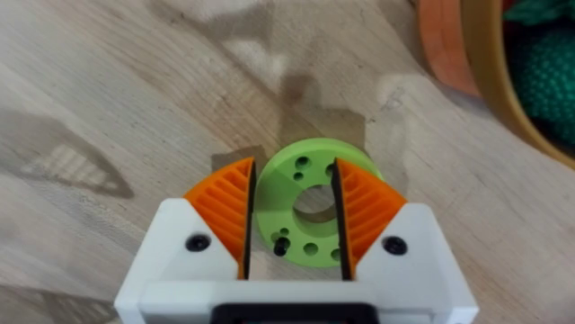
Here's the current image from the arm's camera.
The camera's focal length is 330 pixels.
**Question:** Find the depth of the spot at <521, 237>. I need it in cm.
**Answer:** 24.6 cm.

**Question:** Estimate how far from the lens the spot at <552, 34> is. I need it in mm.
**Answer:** 125 mm.

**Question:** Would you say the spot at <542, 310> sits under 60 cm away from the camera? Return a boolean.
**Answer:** True

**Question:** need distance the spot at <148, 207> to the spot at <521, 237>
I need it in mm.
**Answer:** 275 mm.

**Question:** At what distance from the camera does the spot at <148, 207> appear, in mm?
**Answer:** 234 mm.

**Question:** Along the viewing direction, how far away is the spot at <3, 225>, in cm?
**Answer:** 23.7 cm.

